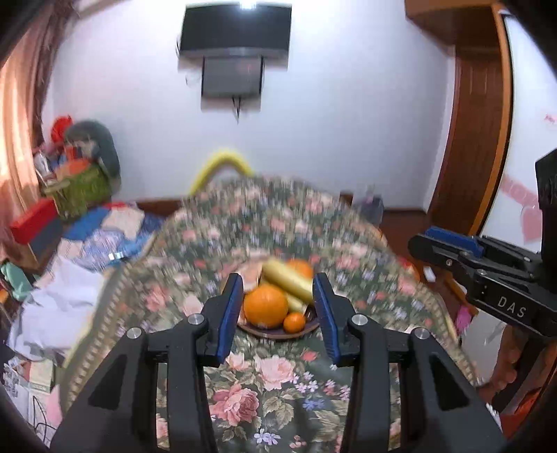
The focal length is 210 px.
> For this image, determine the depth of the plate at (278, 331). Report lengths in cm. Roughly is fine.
That's 30 centimetres.
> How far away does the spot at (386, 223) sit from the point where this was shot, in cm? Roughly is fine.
About 189 centimetres.
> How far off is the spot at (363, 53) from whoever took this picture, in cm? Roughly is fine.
Maybe 118 centimetres.
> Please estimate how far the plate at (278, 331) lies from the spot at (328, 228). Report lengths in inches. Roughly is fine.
Close to 15 inches.
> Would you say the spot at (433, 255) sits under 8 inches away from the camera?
Yes
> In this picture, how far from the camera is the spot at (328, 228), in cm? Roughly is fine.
Looks like 61 centimetres.
